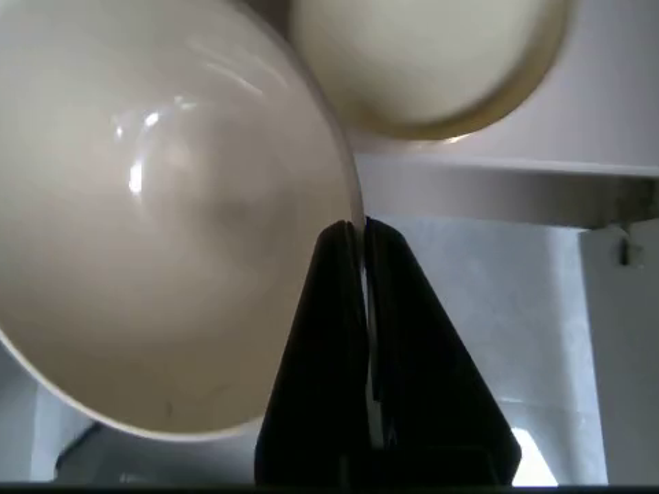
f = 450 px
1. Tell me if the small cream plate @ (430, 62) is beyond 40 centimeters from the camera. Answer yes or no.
No
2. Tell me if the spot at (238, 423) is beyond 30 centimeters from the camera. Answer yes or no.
No
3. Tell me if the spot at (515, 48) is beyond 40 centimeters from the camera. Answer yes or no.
No
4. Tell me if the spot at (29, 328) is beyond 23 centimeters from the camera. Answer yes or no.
No
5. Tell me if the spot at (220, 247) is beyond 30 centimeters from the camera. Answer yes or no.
No
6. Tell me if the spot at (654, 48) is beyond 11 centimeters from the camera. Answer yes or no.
Yes
